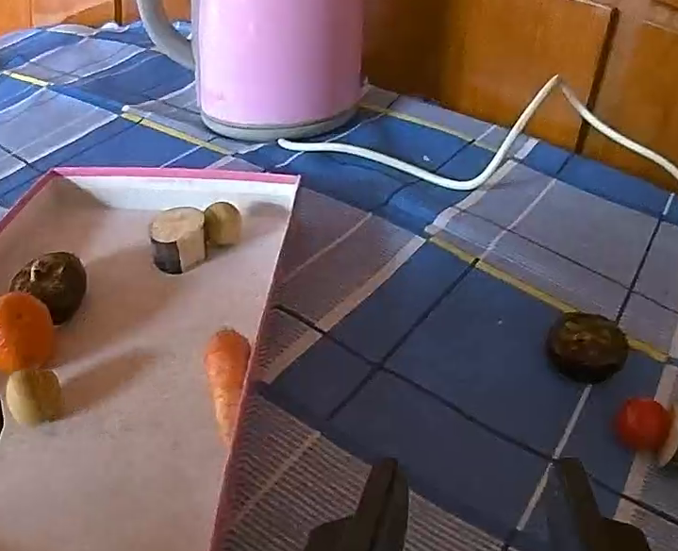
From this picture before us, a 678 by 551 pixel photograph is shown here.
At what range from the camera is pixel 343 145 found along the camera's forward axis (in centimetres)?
43.7

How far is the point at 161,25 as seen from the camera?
17.45 inches

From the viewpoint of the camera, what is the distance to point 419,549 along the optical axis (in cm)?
20.1

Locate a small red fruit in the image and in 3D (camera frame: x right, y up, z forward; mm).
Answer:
(642, 423), at (138, -68, 234)

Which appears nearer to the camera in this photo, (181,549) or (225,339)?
(181,549)

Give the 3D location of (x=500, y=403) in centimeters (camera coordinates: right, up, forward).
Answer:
(7.6, -6.1, 26.3)

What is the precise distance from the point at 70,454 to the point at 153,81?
1.567 ft

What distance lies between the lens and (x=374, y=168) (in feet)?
1.408

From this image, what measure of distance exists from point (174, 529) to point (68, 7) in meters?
1.020

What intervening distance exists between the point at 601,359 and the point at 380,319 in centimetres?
11.6

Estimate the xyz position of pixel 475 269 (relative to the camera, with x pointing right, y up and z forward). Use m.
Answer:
(0.082, 0.004, 0.343)

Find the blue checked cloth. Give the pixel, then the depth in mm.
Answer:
[471,302], 318 mm

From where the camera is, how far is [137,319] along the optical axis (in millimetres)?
292

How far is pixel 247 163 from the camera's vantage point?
43.1 cm

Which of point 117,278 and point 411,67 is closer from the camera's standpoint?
point 117,278

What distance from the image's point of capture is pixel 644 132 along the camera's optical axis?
45.2 cm

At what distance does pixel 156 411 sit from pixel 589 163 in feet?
1.306

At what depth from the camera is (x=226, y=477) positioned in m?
0.188

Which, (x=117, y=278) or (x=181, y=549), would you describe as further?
(x=117, y=278)
